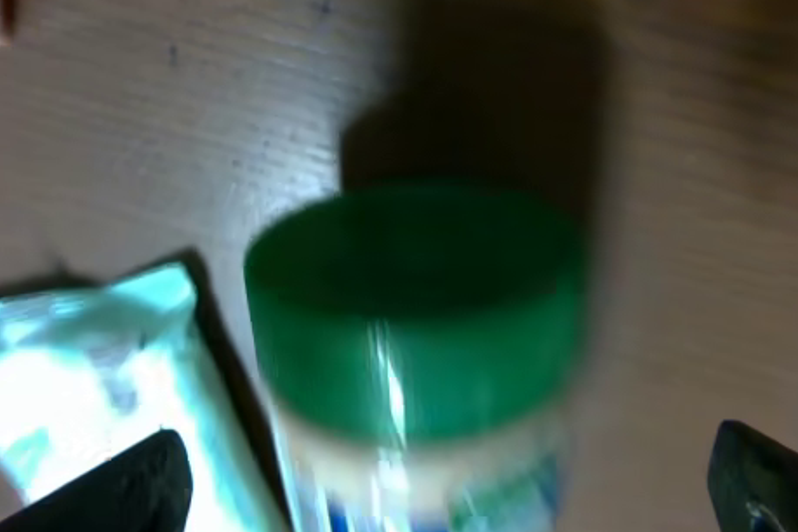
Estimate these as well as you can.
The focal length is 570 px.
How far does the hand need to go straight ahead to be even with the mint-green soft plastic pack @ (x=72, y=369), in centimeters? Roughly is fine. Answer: 6 centimeters
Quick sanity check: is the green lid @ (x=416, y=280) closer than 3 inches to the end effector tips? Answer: Yep
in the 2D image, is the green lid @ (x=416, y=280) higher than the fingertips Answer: Yep
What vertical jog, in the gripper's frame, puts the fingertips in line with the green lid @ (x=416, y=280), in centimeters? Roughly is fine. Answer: 3 centimeters up
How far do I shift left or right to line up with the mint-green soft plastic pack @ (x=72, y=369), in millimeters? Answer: 103 millimeters left
